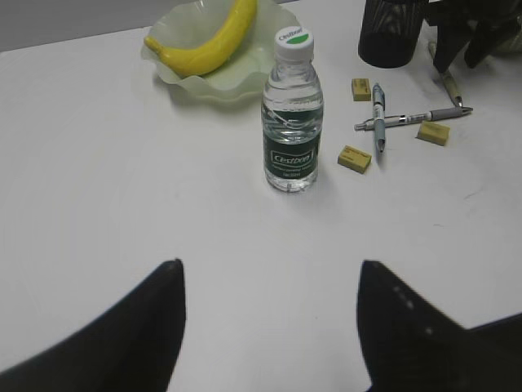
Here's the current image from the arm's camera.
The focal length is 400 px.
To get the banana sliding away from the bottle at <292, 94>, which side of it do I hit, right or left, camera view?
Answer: right
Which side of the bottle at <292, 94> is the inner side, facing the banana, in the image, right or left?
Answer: left
